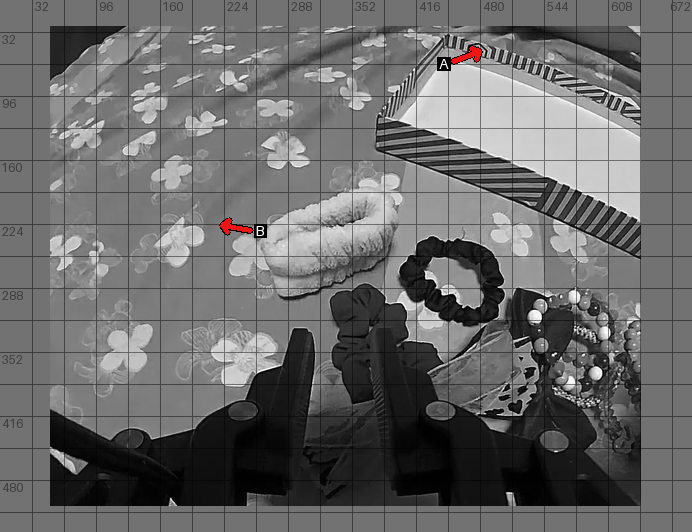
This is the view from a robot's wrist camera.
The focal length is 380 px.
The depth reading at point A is 39.3 centimeters.
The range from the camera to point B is 27.1 centimeters.
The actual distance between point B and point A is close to 37.3 centimeters.
